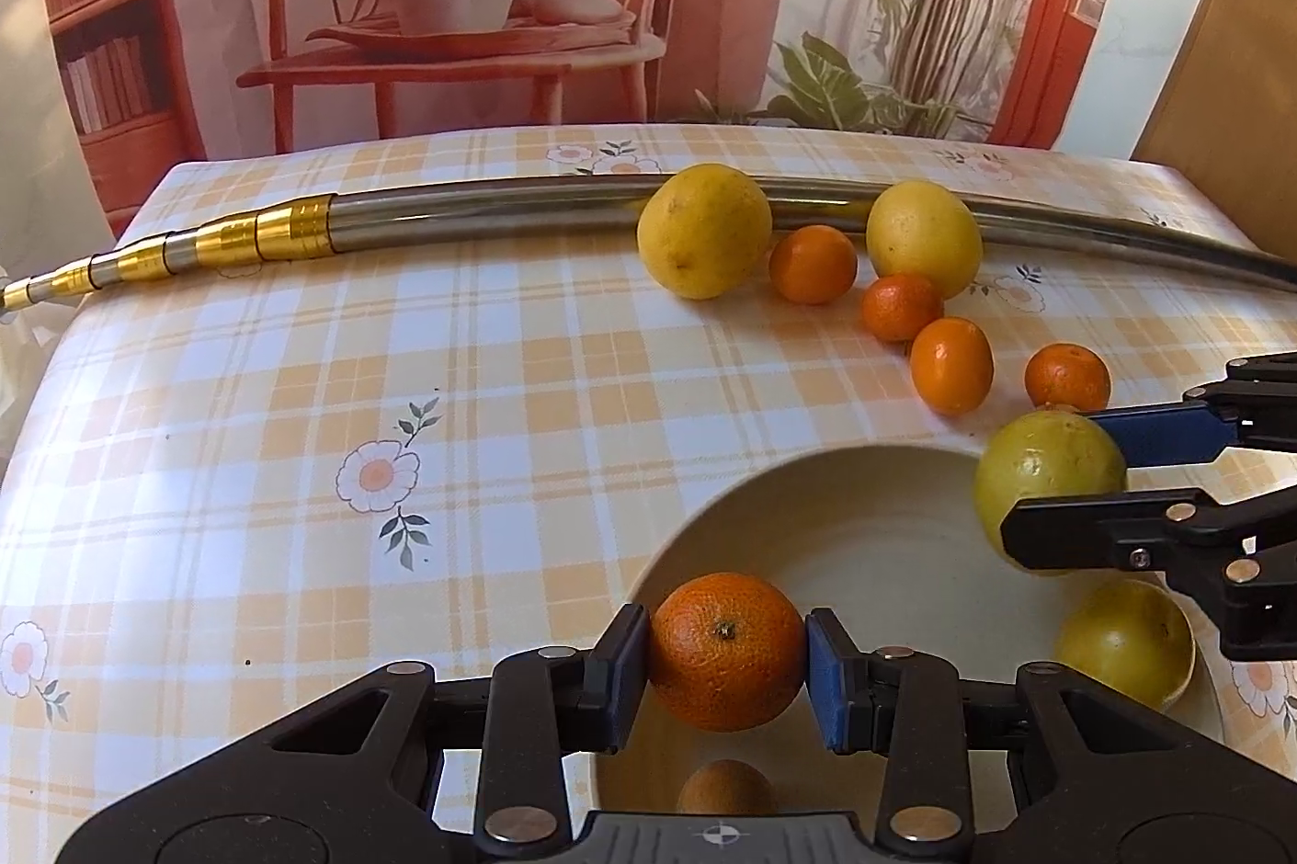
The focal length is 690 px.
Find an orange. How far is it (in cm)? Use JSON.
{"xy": [727, 648], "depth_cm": 13.8}
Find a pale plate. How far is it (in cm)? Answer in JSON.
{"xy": [875, 536], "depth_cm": 22.1}
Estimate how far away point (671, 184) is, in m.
0.266
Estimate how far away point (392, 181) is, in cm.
33.4
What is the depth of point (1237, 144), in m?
0.509
